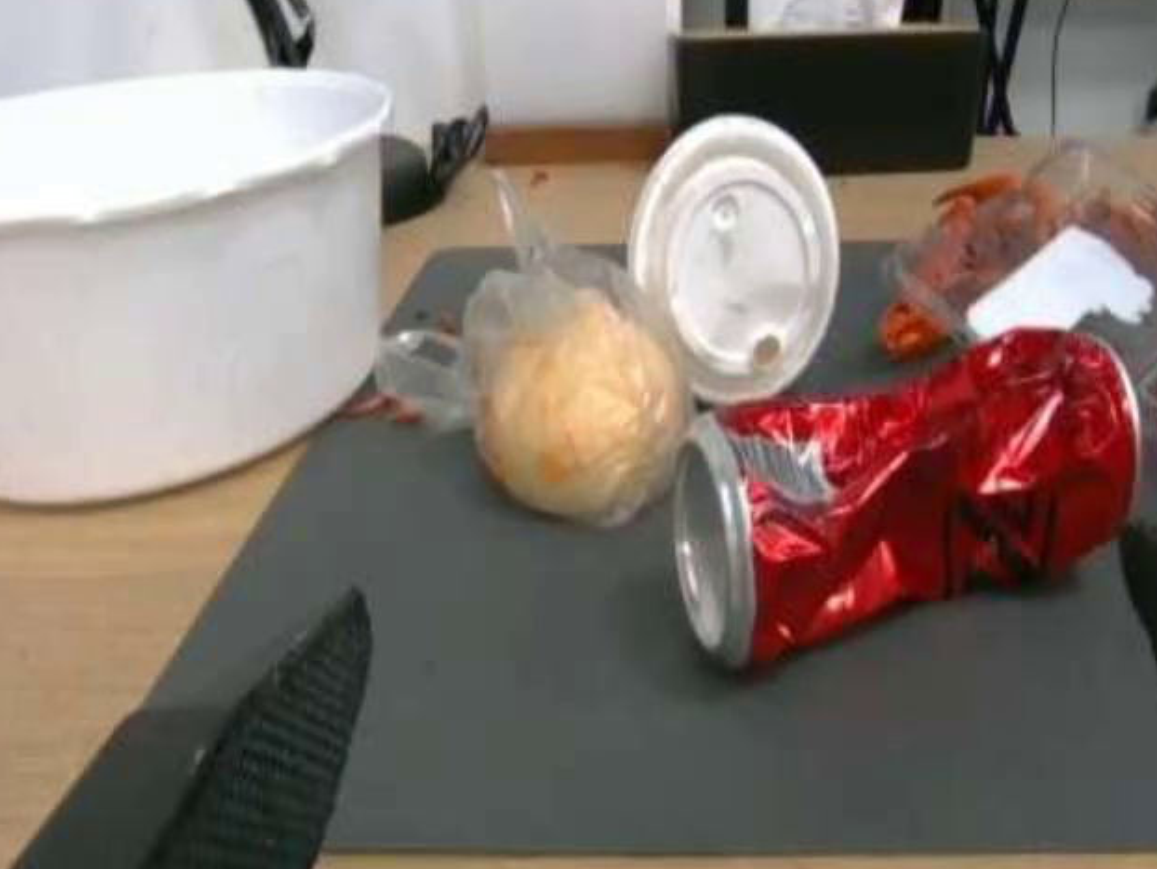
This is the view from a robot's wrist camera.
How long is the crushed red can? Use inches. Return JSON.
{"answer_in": 5.5}
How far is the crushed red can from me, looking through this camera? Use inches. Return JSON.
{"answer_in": 10.0}
